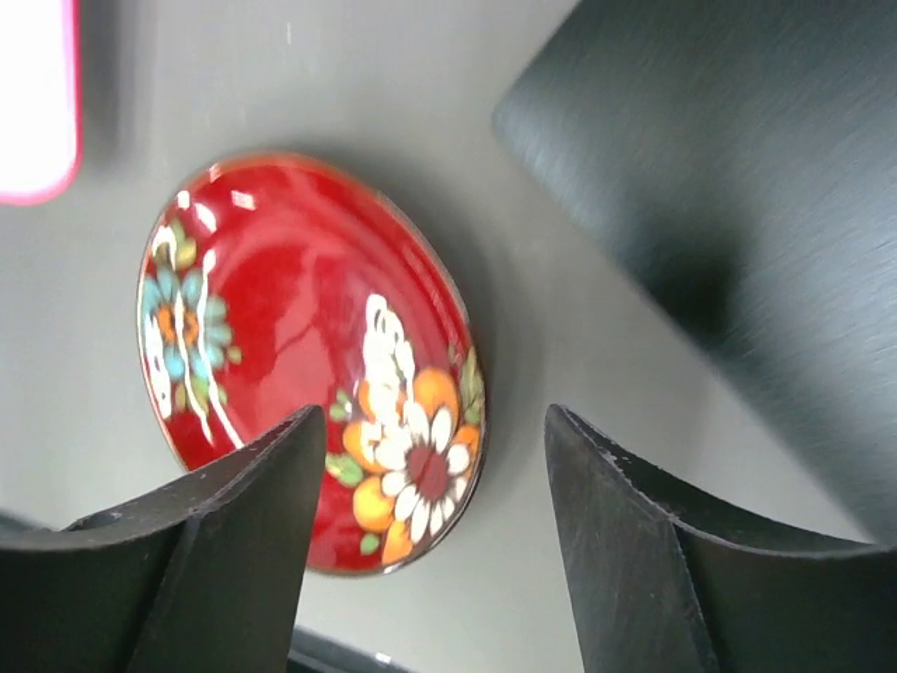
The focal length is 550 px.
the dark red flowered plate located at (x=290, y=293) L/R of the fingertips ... left
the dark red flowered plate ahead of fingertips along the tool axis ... 64 mm
